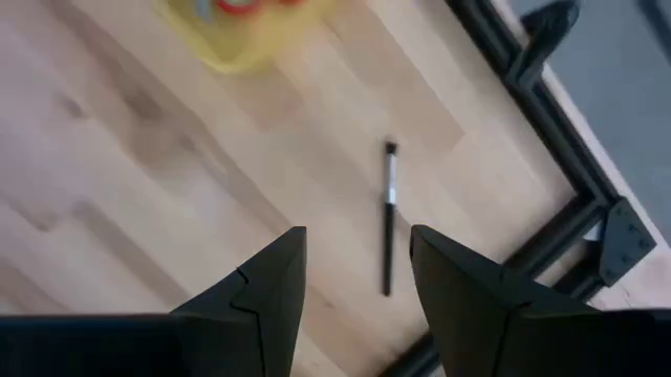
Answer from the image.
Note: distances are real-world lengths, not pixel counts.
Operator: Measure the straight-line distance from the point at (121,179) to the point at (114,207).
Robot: Around 0.9 in.
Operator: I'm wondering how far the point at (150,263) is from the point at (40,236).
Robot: Around 3.2 in.
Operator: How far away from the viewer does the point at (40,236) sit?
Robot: Around 10.1 in.
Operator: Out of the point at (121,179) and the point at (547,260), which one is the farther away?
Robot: The point at (547,260).
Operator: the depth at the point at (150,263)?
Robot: Around 10.7 in.
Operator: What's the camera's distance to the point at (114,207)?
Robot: Around 10.4 in.
